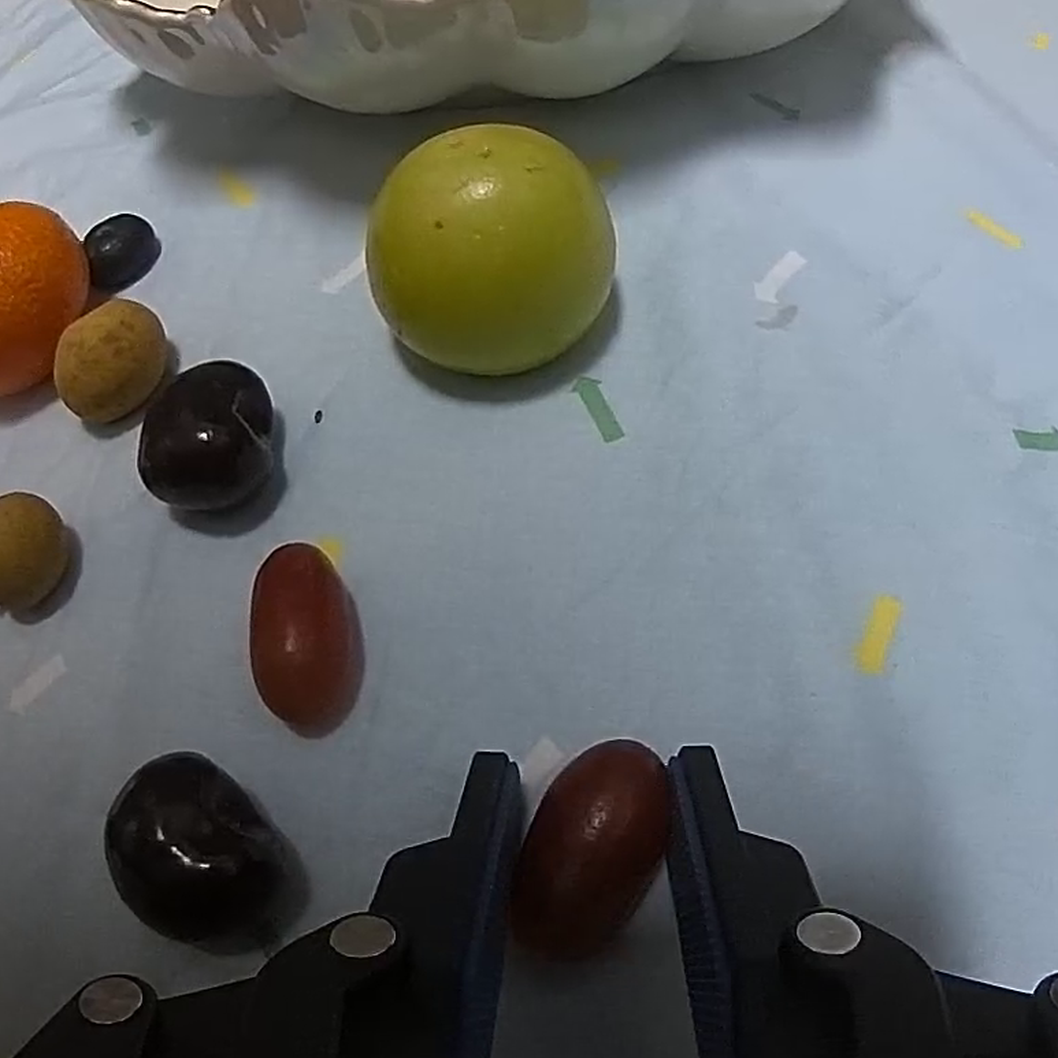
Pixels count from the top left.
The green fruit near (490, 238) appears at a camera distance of 134 millimeters.
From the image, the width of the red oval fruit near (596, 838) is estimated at 19 millimeters.
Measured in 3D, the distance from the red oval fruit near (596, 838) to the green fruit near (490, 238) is 96 millimeters.
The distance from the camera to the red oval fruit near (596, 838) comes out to 108 millimeters.
